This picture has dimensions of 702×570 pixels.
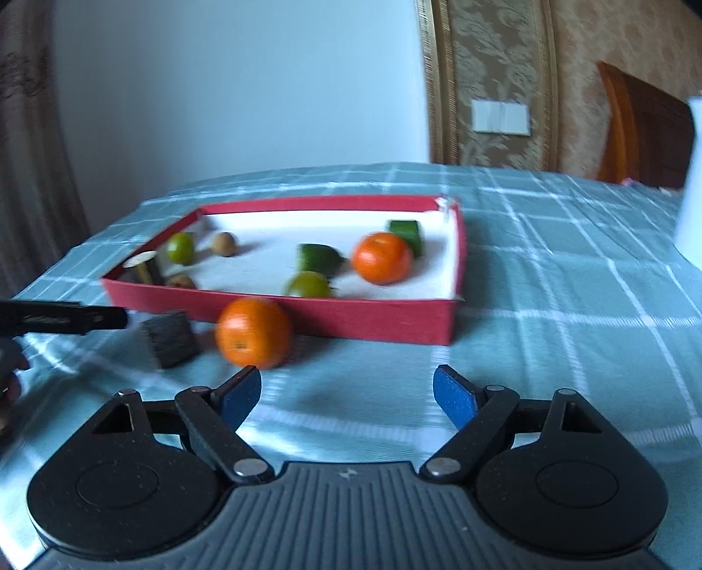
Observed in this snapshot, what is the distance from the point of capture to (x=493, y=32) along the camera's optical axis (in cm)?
59.8

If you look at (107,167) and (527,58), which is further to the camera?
(107,167)

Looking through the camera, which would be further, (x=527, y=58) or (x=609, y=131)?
(x=609, y=131)

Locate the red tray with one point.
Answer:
[452,281]

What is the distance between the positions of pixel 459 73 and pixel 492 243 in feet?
2.123

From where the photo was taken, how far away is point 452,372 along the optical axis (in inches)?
4.68

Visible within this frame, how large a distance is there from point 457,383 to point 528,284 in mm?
175

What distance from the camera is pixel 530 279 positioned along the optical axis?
0.794 feet

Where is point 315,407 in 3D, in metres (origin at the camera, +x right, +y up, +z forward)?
(-0.017, -0.061, 0.164)

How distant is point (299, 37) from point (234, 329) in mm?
872

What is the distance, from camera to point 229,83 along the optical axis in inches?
29.21

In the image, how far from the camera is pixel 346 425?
0.153 meters

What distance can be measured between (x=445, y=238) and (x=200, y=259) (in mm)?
256

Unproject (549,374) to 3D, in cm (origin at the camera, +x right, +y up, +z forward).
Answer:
(11.7, -4.8, 16.1)

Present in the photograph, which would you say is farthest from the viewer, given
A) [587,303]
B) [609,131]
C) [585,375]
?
[609,131]

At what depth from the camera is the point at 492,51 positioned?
629mm

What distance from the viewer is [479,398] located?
0.091m

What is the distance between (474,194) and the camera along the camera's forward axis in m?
0.434
